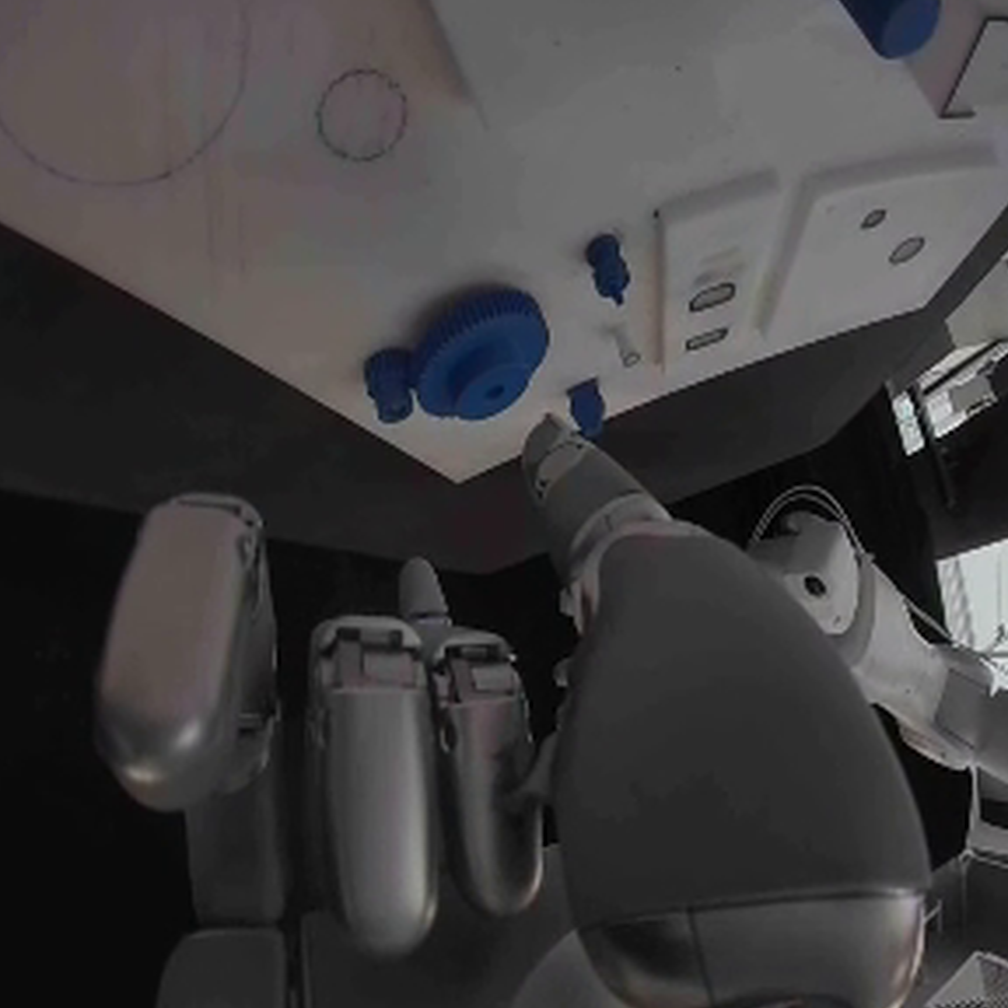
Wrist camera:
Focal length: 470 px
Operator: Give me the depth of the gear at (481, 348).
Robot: 0.18 metres
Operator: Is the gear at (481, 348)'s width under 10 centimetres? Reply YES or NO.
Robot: YES
